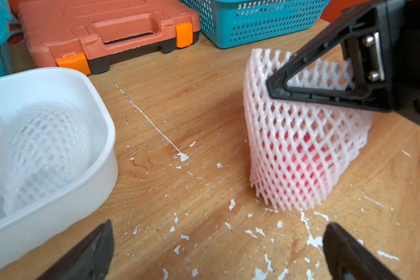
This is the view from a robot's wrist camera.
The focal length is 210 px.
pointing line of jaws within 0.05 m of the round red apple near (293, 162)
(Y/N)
N

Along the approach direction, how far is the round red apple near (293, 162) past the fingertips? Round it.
I'd say 0.08 m.

